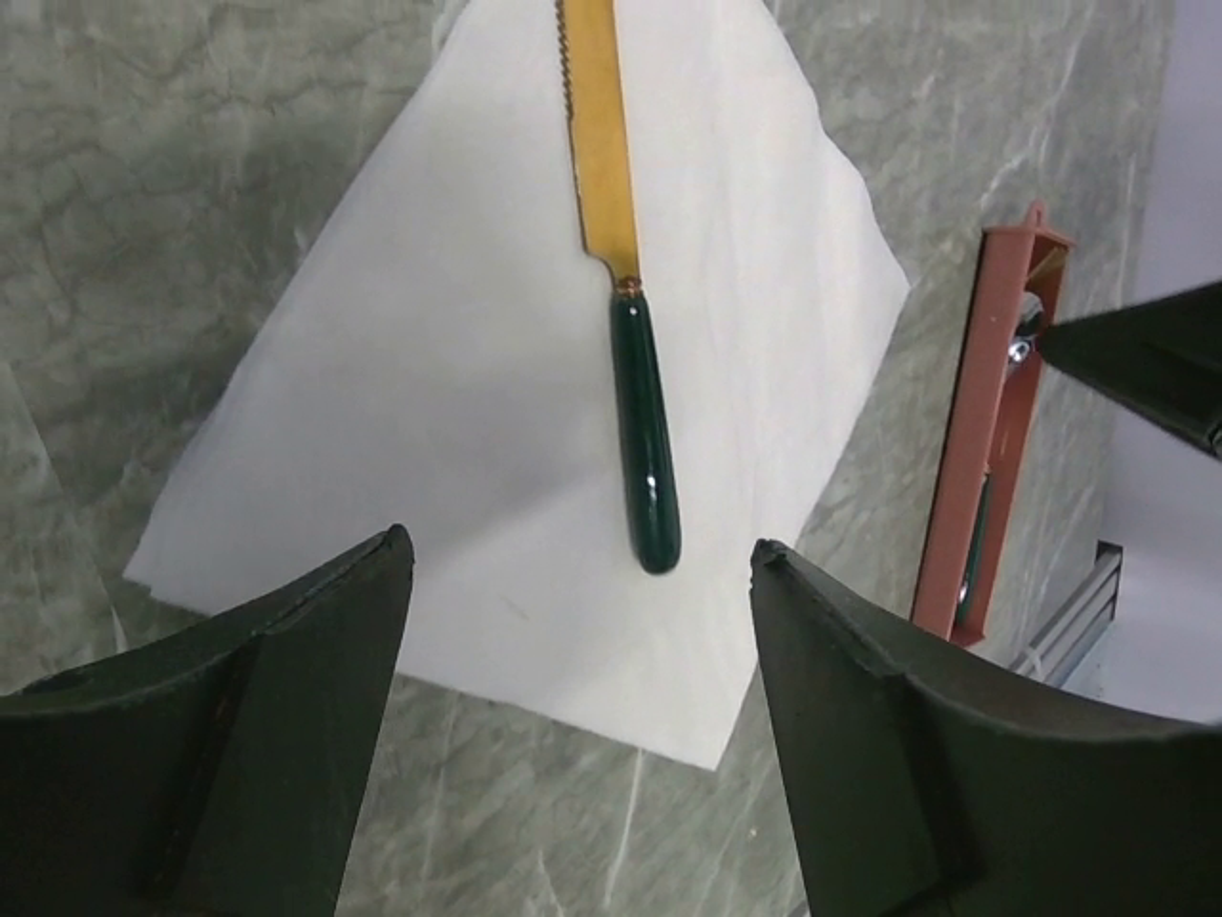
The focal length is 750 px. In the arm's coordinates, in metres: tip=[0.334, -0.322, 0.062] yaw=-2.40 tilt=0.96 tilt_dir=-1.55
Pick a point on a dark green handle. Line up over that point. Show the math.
Dark green handle: at (652, 495)
Spot straight below the gripper: (458, 505)
Gap right in the image ≈ 0.056 m
Gap up in the image ≈ -0.005 m
Image right, in the arm's axes = (cos(yaw), sin(yaw)) = (cos(-2.40), sin(-2.40)) = (-0.737, -0.675)
Image up, in the arm's axes = (-sin(yaw), cos(yaw)) = (0.675, -0.737)
Move = gap right × image right + gap up × image up = 0.056 × (-0.737, -0.675) + (-0.005) × (0.675, -0.737) = (-0.045, -0.034) m
New position = tip + move = (0.334, -0.322) + (-0.045, -0.034) = (0.289, -0.356) m
Length of the move = √((-0.045)² + (-0.034)²) = 0.056 m
Lined up before moving (within 0.02 m)? 0.056 ≥ 0.02, so no
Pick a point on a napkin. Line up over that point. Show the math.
Napkin: at (422, 386)
Spot straight below the gripper: (458, 505)
Gap right in the image ≈ -0.008 m
Gap up in the image ≈ 0.029 m
Image right, in the arm's axes = (cos(yaw), sin(yaw)) = (cos(-2.40), sin(-2.40)) = (-0.737, -0.675)
Image up, in the arm's axes = (-sin(yaw), cos(yaw)) = (0.675, -0.737)
Move = gap right × image right + gap up × image up = -0.008 × (-0.737, -0.675) + 0.029 × (0.675, -0.737) = (0.025, -0.016) m
New position = tip + move = (0.334, -0.322) + (0.025, -0.016) = (0.359, -0.338) m
Length of the move = √(0.025² + (-0.016)²) = 0.030 m
Lined up before moving (within 0.02 m)? 0.030 ≥ 0.02, so no
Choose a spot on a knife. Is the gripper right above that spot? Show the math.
Knife: at (638, 371)
Spot straight below the gripper: (458, 505)
Gap right in the image ≈ 0.050 m
Gap up in the image ≈ 0.030 m
Image right, in the arm's axes = (cos(yaw), sin(yaw)) = (cos(-2.40), sin(-2.40)) = (-0.737, -0.675)
Image up, in the arm's axes = (-sin(yaw), cos(yaw)) = (0.675, -0.737)
Move = gap right × image right + gap up × image up = 0.050 × (-0.737, -0.675) + 0.030 × (0.675, -0.737) = (-0.017, -0.056) m
New position = tip + move = (0.334, -0.322) + (-0.017, -0.056) = (0.317, -0.378) m
Length of the move = √((-0.017)² + (-0.056)²) = 0.059 m
Lined up (within 0.02 m)? 0.059 ≥ 0.02, so no
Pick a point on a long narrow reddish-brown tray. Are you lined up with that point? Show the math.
Long narrow reddish-brown tray: at (995, 405)
Spot straight below the gripper: (458, 505)
Gap right in the image ≈ 0.265 m
Gap up in the image ≈ 0.004 m
Image right, in the arm's axes = (cos(yaw), sin(yaw)) = (cos(-2.40), sin(-2.40)) = (-0.737, -0.675)
Image up, in the arm's axes = (-sin(yaw), cos(yaw)) = (0.675, -0.737)
Move = gap right × image right + gap up × image up = 0.265 × (-0.737, -0.675) + 0.004 × (0.675, -0.737) = (-0.193, -0.182) m
New position = tip + move = (0.334, -0.322) + (-0.193, -0.182) = (0.141, -0.504) m
Length of the move = √((-0.193)² + (-0.182)²) = 0.265 m
Lined up (within 0.02 m)? 0.265 ≥ 0.02, so no
